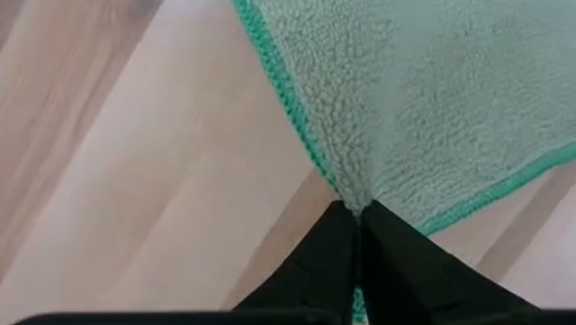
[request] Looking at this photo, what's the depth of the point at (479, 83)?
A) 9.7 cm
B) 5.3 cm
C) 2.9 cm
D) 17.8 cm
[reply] D
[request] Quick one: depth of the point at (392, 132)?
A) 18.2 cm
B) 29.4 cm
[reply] A
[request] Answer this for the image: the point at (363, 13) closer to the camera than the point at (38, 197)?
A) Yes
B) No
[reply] A
